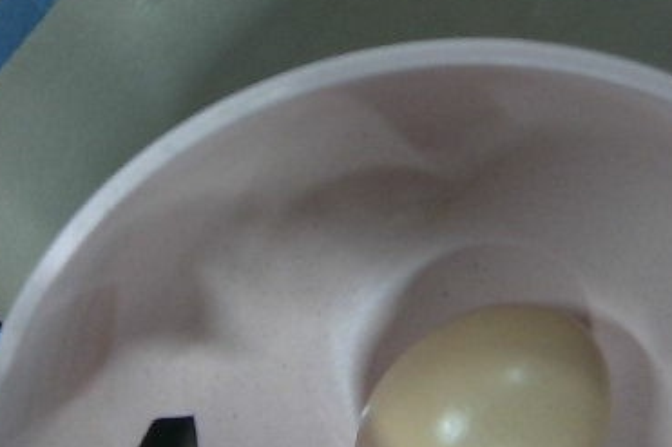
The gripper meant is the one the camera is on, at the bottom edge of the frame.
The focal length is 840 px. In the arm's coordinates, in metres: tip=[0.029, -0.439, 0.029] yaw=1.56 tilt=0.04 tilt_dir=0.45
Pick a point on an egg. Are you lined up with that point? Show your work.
Egg: at (484, 420)
Spot straight below the gripper: (448, 433)
Offset right in the picture ≈ 0.007 m
Offset up in the picture ≈ 0.002 m
Picture right, in the arm's axes = (cos(yaw), sin(yaw)) = (cos(1.56), sin(1.56)) = (0.011, 1.000)
Picture up, in the arm's axes = (-sin(yaw), cos(yaw)) = (-1.000, 0.011)
Move = offset right × picture right + offset up × picture up = 0.007 × (0.011, 1.000) + 0.002 × (-1.000, 0.011) = (-0.002, 0.007) m
Target = tip + move = (0.029, -0.439) + (-0.002, 0.007) = (0.027, -0.432) m
Distance to move = √((-0.002)² + 0.007²) = 0.007 m
Lined up (within 0.02 m)? 0.007 < 0.02, so yes
